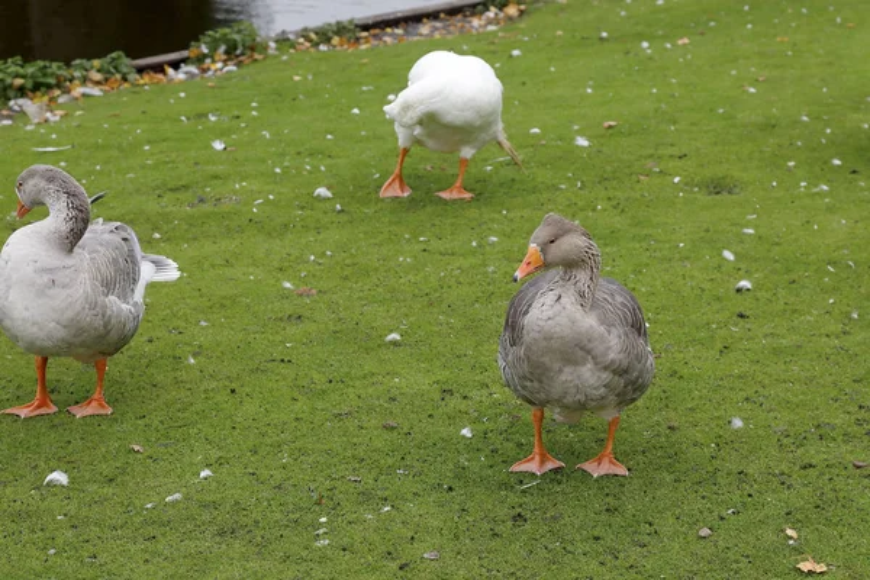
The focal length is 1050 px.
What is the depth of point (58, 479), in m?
5.91
